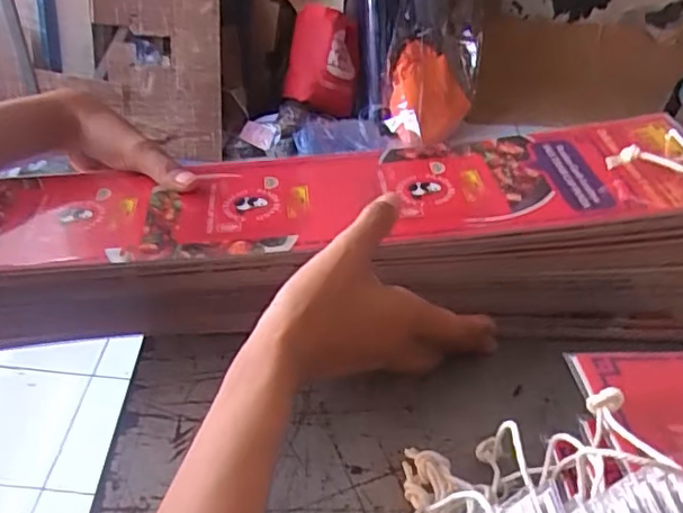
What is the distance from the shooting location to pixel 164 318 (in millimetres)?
391

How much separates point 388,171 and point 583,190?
119mm

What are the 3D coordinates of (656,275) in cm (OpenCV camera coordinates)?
(19.1, 1.2, 40.0)

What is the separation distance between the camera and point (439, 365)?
0.39 metres

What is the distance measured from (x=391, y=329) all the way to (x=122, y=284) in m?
0.16

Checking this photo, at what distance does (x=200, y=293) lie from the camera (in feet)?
1.24

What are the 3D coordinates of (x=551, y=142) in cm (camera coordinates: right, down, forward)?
(13.9, -7.5, 44.2)

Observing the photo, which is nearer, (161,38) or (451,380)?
(451,380)

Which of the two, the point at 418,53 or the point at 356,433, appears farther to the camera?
the point at 418,53

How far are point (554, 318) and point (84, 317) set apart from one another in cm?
29.6

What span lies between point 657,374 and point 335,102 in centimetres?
210.9

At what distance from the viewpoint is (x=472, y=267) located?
38.2 centimetres

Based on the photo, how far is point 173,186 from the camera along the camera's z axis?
40.8 cm

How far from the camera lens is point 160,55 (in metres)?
2.06

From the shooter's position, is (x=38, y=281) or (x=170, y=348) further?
(x=170, y=348)

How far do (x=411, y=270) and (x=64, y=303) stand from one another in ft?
0.68

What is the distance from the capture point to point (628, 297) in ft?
1.35

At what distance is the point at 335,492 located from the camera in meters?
0.32

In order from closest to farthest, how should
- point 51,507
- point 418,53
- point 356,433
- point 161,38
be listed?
point 356,433
point 51,507
point 161,38
point 418,53

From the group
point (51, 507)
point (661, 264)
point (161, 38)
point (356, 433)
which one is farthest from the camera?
point (161, 38)

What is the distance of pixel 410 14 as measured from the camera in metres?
2.39

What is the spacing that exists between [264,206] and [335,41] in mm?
1981

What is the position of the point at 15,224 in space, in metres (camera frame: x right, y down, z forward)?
(-0.200, -0.019, 0.385)
